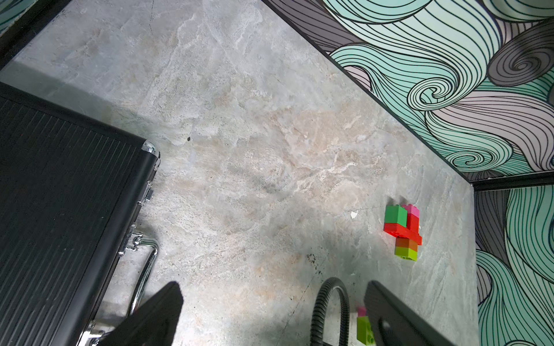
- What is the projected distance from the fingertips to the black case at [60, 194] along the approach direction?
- 9.1 cm
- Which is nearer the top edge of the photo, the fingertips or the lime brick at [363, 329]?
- the fingertips
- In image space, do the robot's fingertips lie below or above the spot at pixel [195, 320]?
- above
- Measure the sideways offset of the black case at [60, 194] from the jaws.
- left 19.6 cm
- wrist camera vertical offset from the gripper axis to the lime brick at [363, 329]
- down 27.6 cm
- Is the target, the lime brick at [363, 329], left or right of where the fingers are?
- right
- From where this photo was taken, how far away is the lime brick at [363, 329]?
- 32.8 cm
